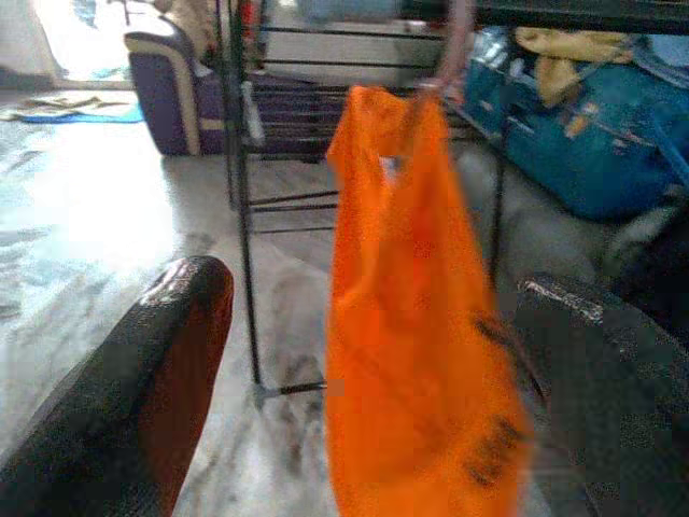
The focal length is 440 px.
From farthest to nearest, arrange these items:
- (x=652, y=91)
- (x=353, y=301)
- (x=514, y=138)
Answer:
(x=514, y=138) → (x=652, y=91) → (x=353, y=301)

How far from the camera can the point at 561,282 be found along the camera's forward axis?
3.53 inches

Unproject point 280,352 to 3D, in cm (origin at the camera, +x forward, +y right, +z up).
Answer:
(103.2, -16.2, -22.5)

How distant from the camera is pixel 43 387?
908mm

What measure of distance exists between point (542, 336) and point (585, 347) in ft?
0.046

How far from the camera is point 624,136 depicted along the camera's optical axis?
0.747 m

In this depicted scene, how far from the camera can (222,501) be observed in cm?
76.1

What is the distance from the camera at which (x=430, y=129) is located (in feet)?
0.940

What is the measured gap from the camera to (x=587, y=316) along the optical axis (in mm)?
76

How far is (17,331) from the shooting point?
3.340ft

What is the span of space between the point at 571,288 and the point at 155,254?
1.339 m

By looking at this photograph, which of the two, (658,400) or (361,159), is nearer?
(658,400)

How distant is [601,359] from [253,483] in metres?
0.848

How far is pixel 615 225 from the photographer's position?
0.821 metres

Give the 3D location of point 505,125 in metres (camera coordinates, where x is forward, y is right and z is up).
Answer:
(0.905, 0.322, 0.271)

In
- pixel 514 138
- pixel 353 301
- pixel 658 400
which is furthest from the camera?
pixel 514 138

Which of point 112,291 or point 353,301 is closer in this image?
point 353,301

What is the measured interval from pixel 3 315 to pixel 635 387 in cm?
132.8

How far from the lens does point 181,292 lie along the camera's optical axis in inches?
3.05

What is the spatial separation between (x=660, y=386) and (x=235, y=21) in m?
0.728

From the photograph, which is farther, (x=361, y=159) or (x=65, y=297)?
(x=65, y=297)

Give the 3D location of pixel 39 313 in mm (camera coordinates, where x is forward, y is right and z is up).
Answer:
(1066, -757, -139)

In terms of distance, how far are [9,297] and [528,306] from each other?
4.433 ft
